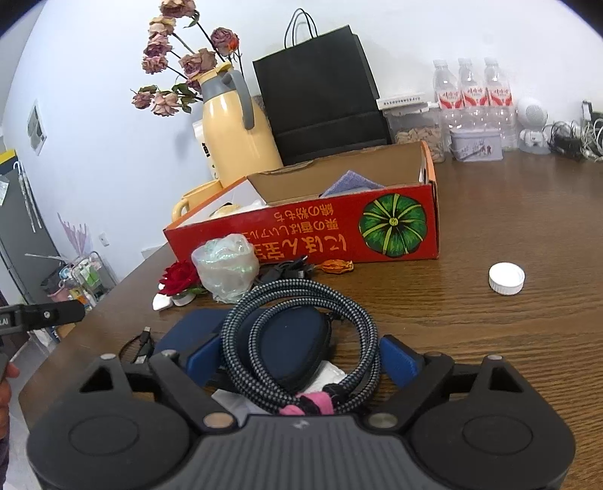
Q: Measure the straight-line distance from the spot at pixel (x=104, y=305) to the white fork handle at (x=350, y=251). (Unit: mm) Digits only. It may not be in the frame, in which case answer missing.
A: missing
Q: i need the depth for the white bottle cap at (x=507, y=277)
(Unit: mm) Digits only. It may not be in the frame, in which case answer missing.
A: 166
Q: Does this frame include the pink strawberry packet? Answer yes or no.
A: no
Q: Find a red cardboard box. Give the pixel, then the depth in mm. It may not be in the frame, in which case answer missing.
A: (x=338, y=229), 246 mm
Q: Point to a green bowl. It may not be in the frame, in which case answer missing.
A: missing
